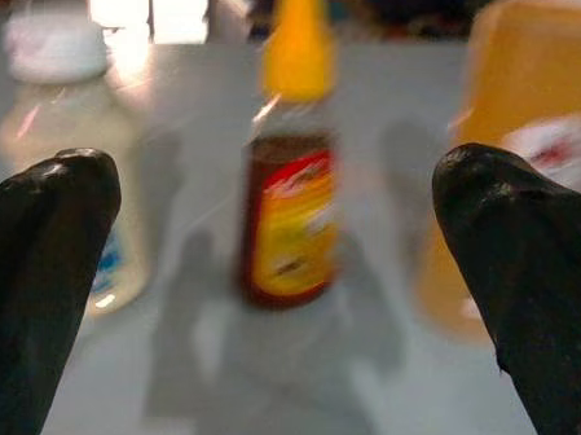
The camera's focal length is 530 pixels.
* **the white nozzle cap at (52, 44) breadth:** 3.8 centimetres
